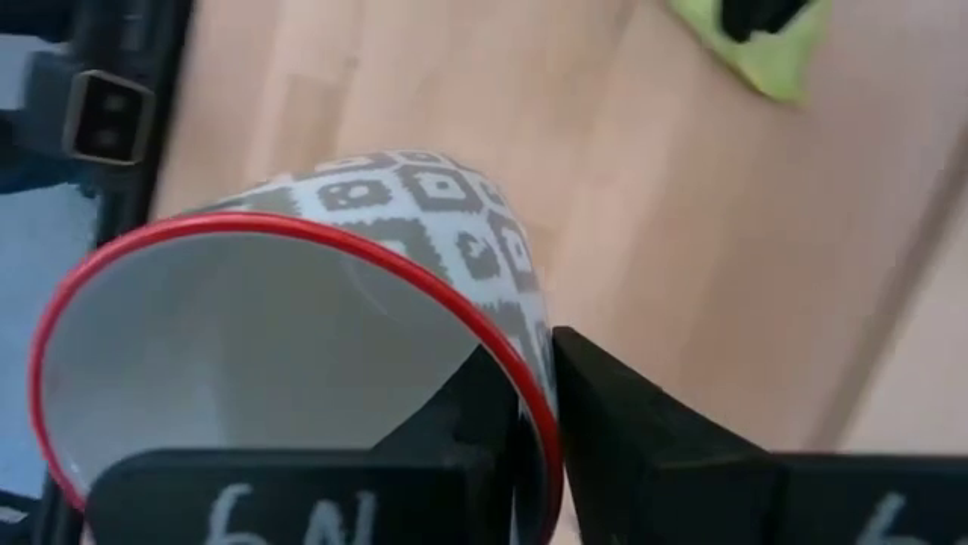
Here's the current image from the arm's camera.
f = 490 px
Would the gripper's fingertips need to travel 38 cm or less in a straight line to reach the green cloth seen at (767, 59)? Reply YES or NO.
YES
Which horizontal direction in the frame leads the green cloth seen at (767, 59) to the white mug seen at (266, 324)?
Left
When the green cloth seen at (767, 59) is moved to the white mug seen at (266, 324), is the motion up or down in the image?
Down
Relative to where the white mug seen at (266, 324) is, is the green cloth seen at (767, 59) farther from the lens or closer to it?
Farther
